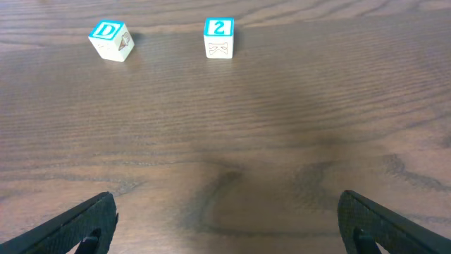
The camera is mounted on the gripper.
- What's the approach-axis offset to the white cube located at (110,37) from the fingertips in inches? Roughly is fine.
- 7 inches
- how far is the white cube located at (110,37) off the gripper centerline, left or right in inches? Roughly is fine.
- 5 inches left
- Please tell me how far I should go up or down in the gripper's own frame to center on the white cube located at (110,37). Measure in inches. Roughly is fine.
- 2 inches up
